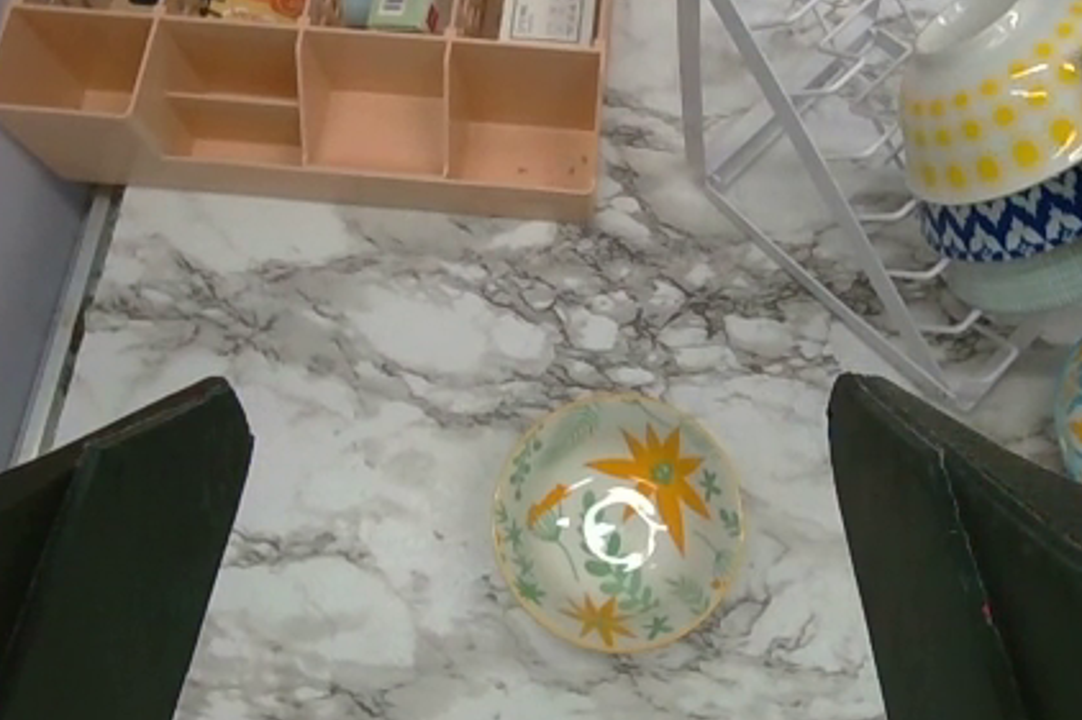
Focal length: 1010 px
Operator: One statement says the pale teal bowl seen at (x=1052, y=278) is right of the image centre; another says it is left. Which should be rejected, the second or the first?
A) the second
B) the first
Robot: A
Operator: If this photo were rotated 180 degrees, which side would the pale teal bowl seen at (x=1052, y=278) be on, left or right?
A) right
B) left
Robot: B
